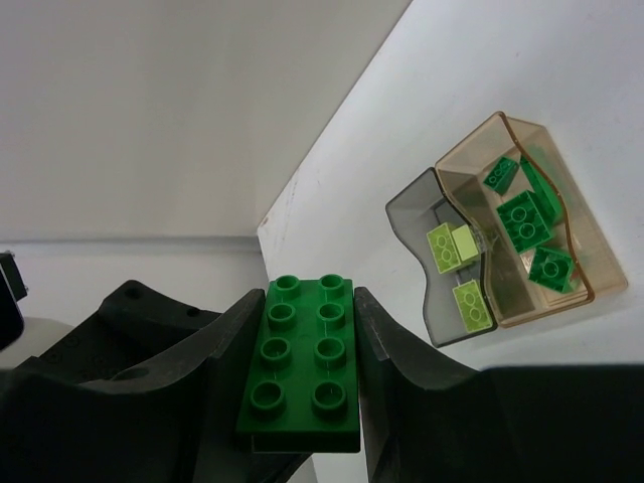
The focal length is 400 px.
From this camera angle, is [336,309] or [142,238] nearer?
[336,309]

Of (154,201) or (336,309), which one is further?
(154,201)

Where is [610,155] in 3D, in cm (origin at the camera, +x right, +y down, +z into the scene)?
(22.1, -6.9, 30.4)

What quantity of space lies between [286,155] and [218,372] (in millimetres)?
647

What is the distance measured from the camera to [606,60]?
302 mm

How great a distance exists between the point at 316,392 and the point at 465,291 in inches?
13.25

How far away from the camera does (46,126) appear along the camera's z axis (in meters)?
0.515

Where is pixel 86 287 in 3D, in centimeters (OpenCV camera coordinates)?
(-48.3, 8.7, 80.0)

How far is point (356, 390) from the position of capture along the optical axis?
0.101 metres

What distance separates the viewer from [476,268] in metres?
0.410

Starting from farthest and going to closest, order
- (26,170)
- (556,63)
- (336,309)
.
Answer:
(26,170) → (556,63) → (336,309)

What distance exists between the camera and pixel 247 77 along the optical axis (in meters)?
0.521

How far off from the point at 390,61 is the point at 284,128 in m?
0.200

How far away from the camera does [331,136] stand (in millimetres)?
637

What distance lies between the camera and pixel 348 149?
1.962ft

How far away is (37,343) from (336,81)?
500mm

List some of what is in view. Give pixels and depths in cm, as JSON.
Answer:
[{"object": "green two-by-four lego", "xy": [307, 367], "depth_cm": 11.0}]

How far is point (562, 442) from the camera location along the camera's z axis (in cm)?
3.0
